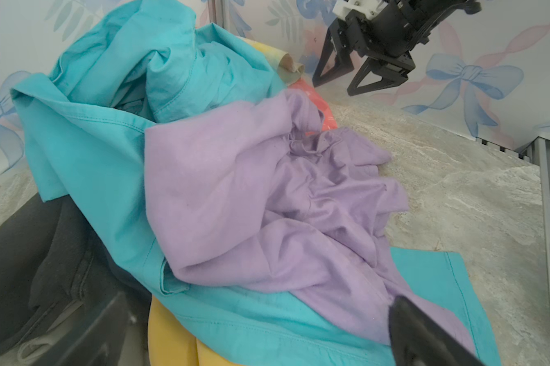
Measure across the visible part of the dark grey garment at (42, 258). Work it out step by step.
Physical size ≈ 12.5 cm
Opposite edges: (28, 200), (57, 318)
Size in pixels = √((57 − 28)² + (318 − 200)²) = 122 px
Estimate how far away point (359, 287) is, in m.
0.251
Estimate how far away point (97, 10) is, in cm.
48.1
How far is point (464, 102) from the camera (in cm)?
53.7
